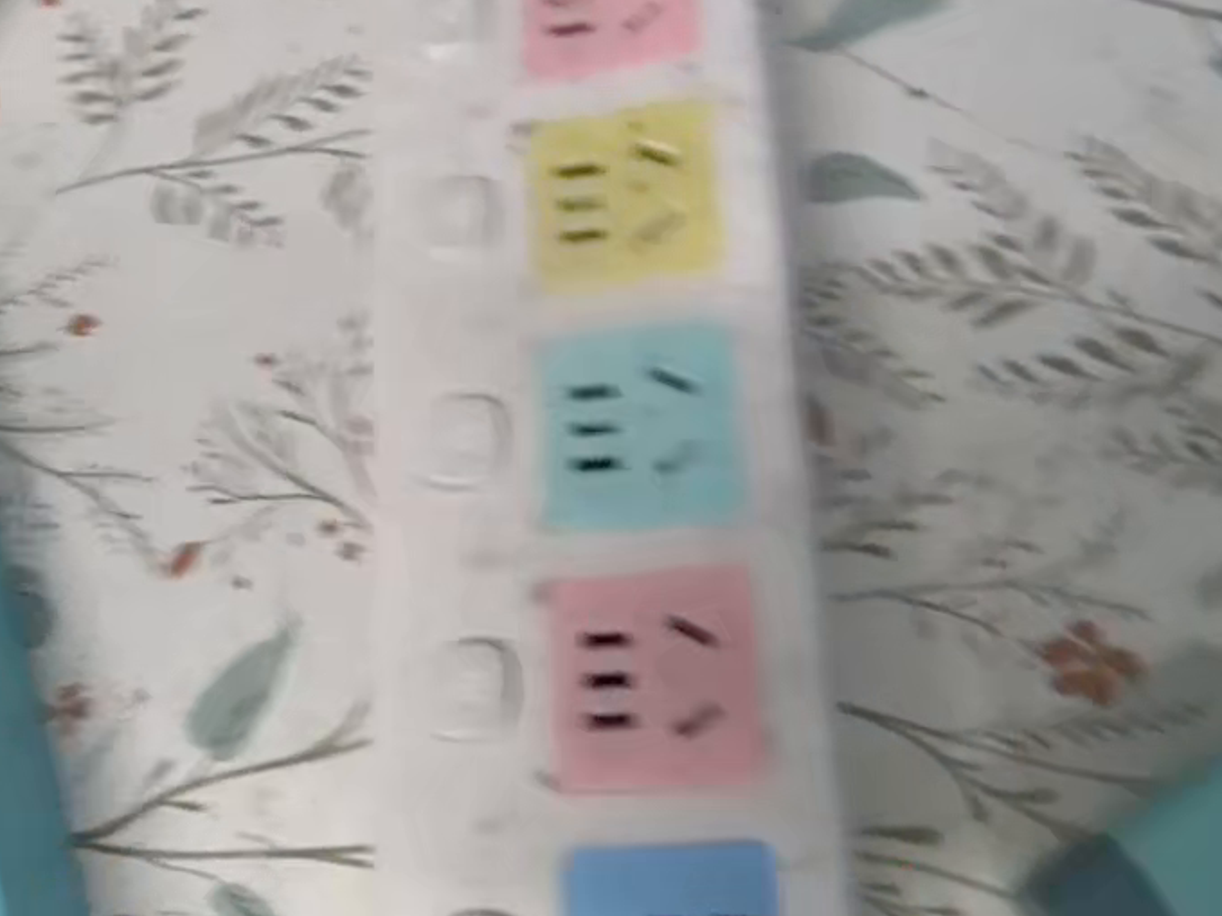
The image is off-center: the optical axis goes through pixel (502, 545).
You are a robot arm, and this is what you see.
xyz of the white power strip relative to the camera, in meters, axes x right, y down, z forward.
(0.026, 0.053, 0.192)
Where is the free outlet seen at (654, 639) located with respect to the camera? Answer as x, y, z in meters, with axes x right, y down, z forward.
(0.033, 0.015, 0.201)
